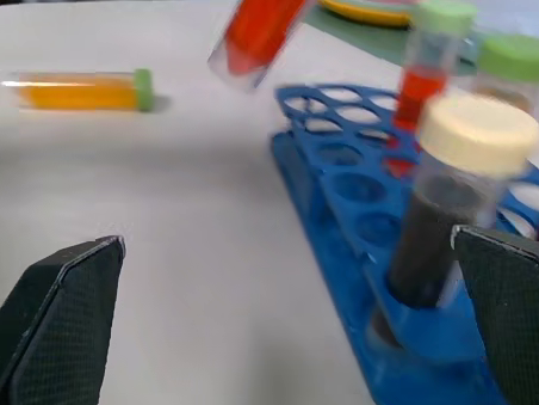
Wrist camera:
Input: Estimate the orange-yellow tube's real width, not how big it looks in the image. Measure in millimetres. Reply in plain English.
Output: My estimate is 30 millimetres.
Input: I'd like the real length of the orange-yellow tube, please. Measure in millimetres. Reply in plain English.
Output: It's 112 millimetres long.
